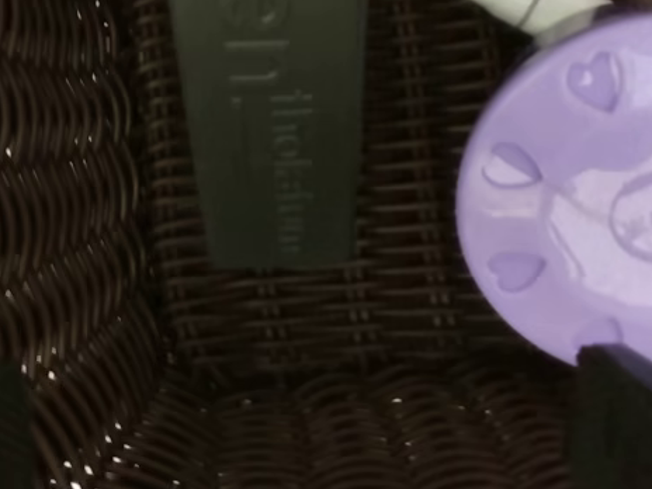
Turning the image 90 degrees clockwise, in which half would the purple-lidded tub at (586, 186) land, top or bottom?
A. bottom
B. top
A
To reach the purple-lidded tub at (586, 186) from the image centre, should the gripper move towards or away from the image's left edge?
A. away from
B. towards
A
